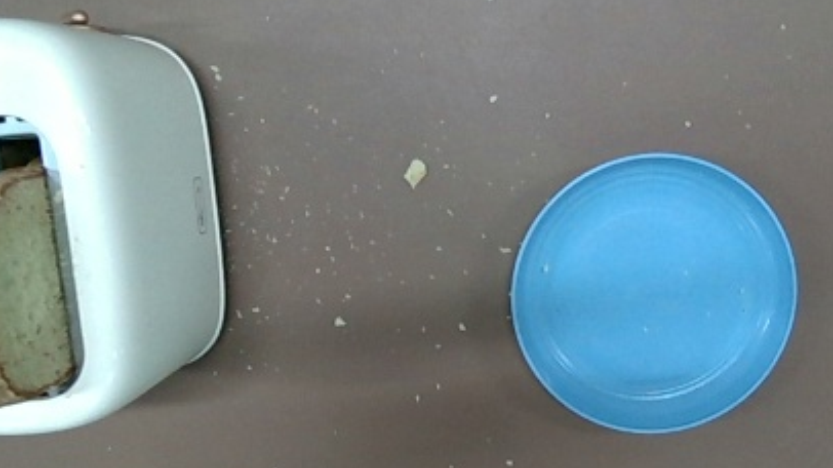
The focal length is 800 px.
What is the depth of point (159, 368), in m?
0.476
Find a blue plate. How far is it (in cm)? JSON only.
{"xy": [653, 300], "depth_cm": 57.6}
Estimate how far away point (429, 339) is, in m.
0.586
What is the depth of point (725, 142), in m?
0.565
